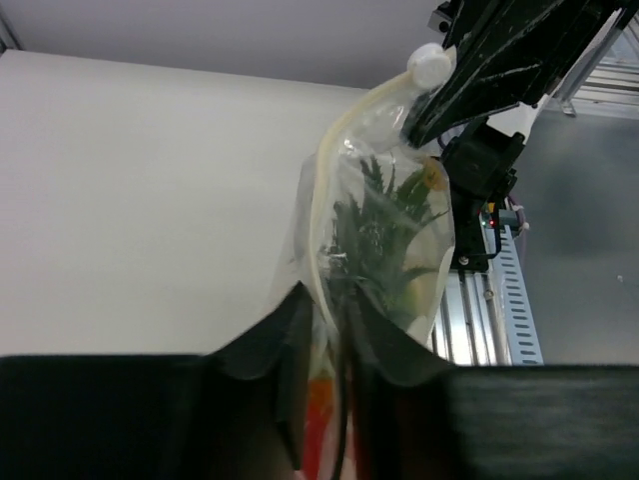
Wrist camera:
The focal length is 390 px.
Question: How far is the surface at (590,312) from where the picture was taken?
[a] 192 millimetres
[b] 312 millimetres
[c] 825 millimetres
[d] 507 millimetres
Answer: d

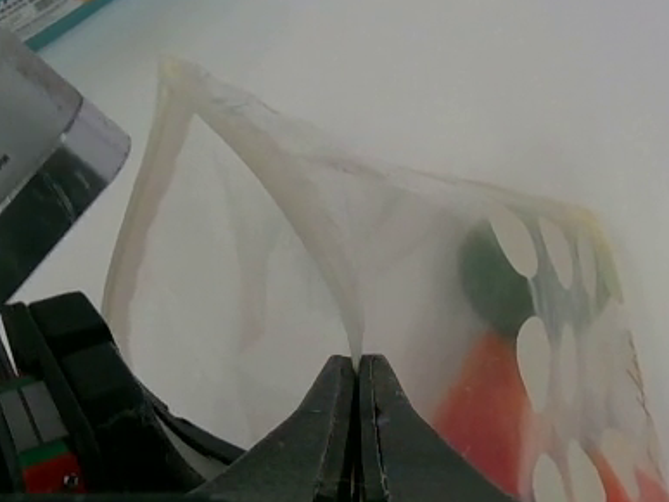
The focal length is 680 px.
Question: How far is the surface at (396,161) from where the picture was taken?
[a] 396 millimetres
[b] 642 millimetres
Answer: a

